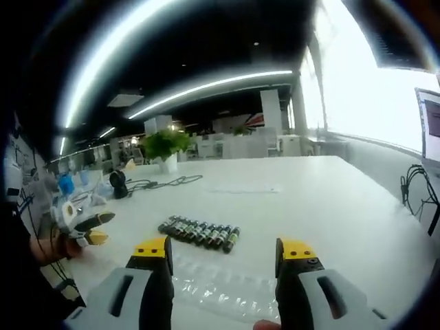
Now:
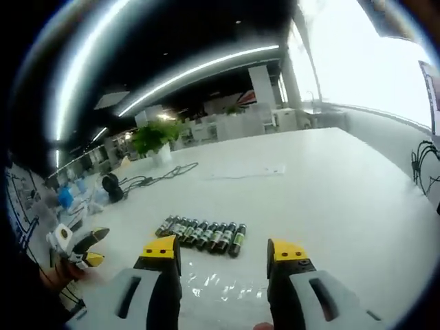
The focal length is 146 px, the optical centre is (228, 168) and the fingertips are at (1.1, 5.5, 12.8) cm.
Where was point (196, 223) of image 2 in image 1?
[196, 223]
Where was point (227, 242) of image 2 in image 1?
[222, 239]
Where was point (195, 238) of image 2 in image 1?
[195, 235]
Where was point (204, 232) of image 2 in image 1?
[203, 230]
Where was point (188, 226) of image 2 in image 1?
[189, 225]
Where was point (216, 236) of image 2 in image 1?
[214, 234]
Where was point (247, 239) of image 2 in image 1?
[240, 240]
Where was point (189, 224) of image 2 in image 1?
[190, 223]
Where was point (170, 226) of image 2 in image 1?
[173, 223]
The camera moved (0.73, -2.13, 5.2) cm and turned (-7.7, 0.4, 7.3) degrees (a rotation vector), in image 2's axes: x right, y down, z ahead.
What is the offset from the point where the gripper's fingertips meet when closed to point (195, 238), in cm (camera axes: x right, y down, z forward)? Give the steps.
In image 1: (195, 235)
Lens distortion: small
Corrected for the turn = (195, 235) rotated by (7.7, -0.4, -7.3) degrees = (203, 216)
Disparity in y = 216 − 238 = -22 px
Pixels from centre = 216 − 168 = 48 px
Depth = (focal length × move down − pixels from centre × move ahead) ÷ disparity = (146 × (-2.13) − 48 × 5.2) ÷ (-22) = (-310.98 − 249.6) ÷ (-22) = -560.58 ÷ (-22) = 25.5 cm
Right of the camera ≈ -6.3 cm
Down from the camera ≈ 13.6 cm
From the fingertips = (right, down, depth) − fingertips = (-6.3, 13.6, 25.5) − (1.1, 5.5, 12.8) = (-7.4, 8.1, 12.7) cm
Is that point where the fingertips would close? no
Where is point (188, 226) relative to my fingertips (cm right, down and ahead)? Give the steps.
In image 1: (189, 225)
Lens distortion: small
Corrected for the turn = (189, 225) rotated by (7.7, -0.4, -7.3) degrees = (196, 208)
Disparity in y = 208 − 226 = -18 px
Pixels from centre = 208 − 168 = 40 px
Depth = (focal length × move down − pixels from centre × move ahead) ÷ disparity = (146 × (-2.13) − 40 × 5.2) ÷ (-18) = (-310.98 − 208) ÷ (-18) = -518.98 ÷ (-18) = 28.8 cm
Right of the camera ≈ -8.5 cm
Down from the camera ≈ 12.4 cm
From the fingertips = (right, down, depth) − fingertips = (-8.5, 12.4, 28.8) − (1.1, 5.5, 12.8) = (-9.6, 6.9, 16.0) cm
Is that point where the fingertips would close? no
